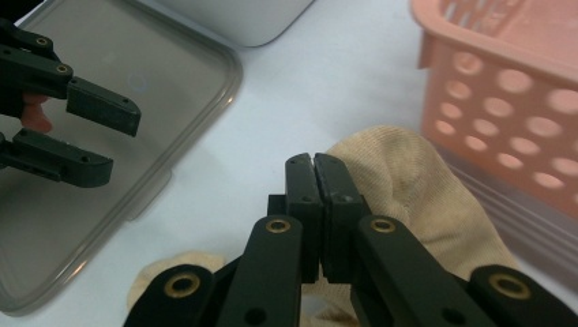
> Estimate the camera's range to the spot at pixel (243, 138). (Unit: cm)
It's about 20.0 cm away.
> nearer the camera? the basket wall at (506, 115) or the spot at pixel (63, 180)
The basket wall at (506, 115) is nearer.
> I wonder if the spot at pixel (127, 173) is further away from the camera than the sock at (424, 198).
Yes
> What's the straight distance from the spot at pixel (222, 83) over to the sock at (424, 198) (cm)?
The distance is about 16.8 cm.
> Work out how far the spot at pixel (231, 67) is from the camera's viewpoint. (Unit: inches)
Looks like 9.0 in.
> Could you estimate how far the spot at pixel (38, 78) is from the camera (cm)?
It's 16.5 cm away.
